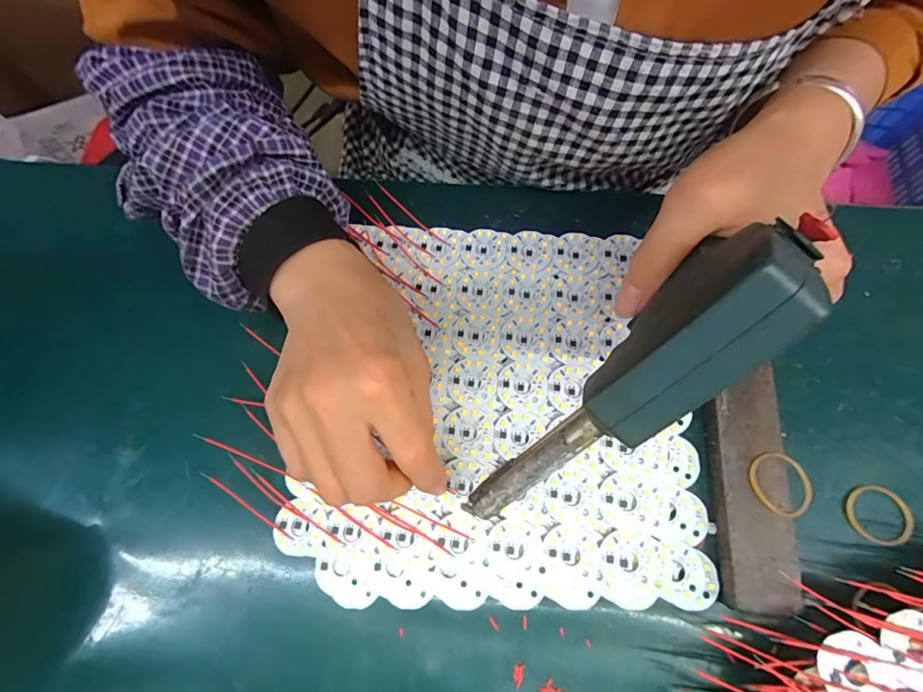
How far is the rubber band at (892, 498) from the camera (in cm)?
24.6
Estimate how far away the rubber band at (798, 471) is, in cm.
24.2
